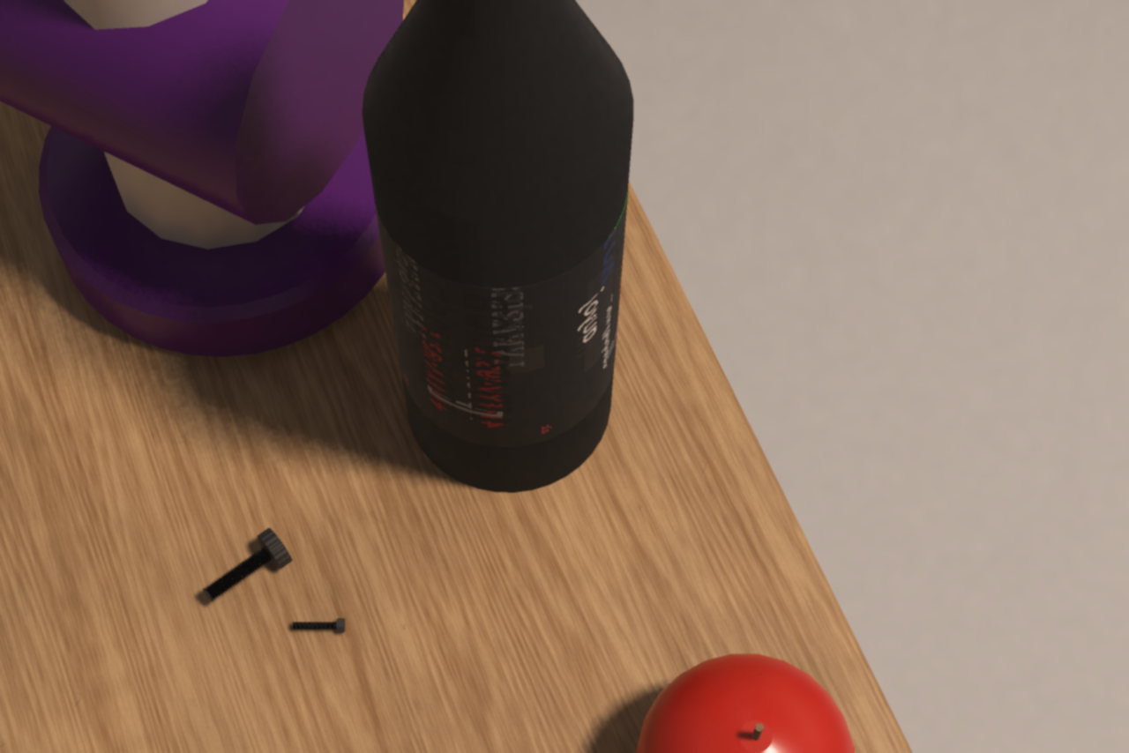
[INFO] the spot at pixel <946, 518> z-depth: 1572 mm
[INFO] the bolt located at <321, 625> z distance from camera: 629 mm
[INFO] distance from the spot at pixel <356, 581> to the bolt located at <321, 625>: 21 mm
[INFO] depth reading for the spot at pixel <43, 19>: 561 mm
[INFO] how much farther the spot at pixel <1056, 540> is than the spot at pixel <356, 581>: 925 mm
